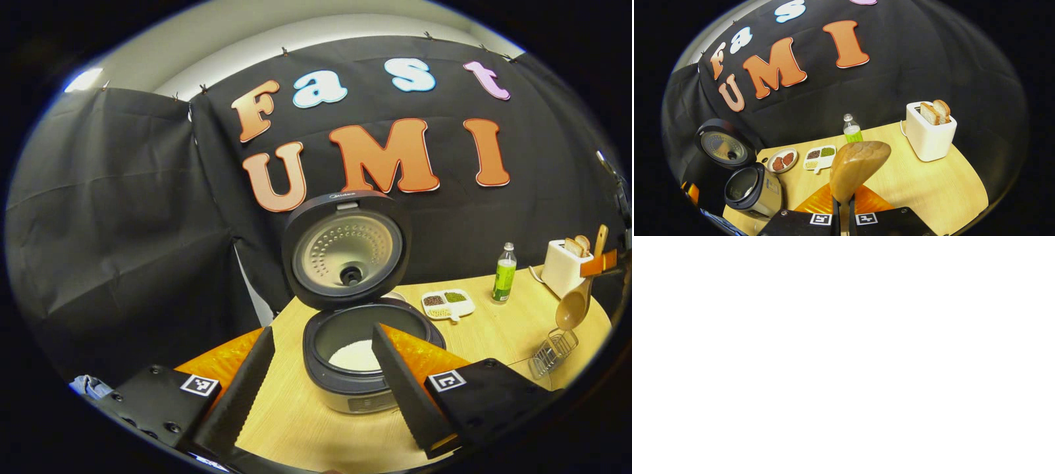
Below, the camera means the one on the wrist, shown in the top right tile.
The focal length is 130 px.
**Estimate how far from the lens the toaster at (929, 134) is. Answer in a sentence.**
The distance from the camera to the toaster at (929, 134) is 280 mm.

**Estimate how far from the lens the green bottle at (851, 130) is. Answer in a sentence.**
The distance from the camera to the green bottle at (851, 130) is 406 mm.

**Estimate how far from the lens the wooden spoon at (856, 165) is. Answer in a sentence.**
The distance from the camera to the wooden spoon at (856, 165) is 74 mm.

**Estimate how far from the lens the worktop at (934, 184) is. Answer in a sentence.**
The distance from the camera to the worktop at (934, 184) is 242 mm.

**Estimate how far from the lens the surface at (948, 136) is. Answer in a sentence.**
The distance from the camera to the surface at (948, 136) is 263 mm.

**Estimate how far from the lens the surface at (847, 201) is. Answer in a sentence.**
The distance from the camera to the surface at (847, 201) is 88 mm.

